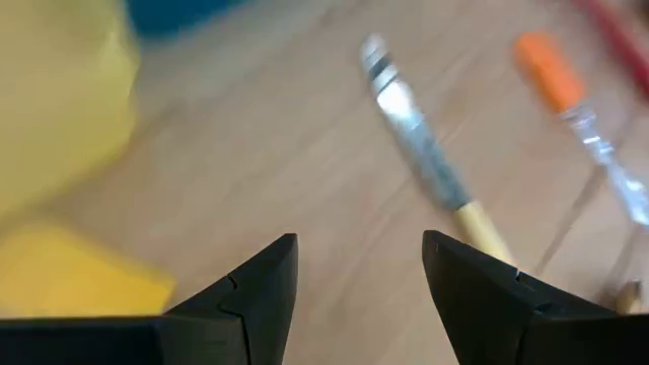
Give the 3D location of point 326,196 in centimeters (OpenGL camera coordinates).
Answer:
(-0.1, -0.5, -15.5)

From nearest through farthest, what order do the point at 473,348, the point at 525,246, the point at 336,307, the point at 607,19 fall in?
the point at 473,348, the point at 336,307, the point at 525,246, the point at 607,19

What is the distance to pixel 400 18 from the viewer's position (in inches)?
7.45

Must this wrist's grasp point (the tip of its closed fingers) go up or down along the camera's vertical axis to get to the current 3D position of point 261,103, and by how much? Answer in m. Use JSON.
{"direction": "up", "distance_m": 0.057}

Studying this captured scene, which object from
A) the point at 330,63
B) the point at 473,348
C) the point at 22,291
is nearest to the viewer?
the point at 473,348

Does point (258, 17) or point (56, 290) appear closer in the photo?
point (56, 290)

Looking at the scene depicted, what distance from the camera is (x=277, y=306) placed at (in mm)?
79

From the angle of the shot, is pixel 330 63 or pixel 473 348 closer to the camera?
pixel 473 348

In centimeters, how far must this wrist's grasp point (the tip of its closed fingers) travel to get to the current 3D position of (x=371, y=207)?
5.4

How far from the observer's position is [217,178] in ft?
0.458

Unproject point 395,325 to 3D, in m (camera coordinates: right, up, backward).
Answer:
(0.032, -0.066, -0.154)

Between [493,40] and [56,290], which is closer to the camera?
[56,290]

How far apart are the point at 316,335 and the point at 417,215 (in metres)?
0.076

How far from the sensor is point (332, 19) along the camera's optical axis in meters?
0.174

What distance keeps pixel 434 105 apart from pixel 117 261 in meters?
0.170

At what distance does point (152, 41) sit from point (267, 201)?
0.085 metres

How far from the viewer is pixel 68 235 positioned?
11.8 cm

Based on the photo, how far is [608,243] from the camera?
21.4 cm

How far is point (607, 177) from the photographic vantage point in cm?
22.6

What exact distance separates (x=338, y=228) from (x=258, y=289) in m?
0.088

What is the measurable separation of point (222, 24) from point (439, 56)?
123 mm

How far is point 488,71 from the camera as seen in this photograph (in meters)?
0.206

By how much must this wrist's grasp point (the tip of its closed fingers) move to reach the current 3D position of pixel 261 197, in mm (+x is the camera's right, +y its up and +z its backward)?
(-39, 14, -35)

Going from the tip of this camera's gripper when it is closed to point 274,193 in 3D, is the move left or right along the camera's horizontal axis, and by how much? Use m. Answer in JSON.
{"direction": "left", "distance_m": 0.034}

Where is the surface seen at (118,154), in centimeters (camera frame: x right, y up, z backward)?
(-8.2, 1.2, -12.9)

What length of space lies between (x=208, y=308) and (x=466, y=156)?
0.167 meters

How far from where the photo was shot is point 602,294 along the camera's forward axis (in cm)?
20.3
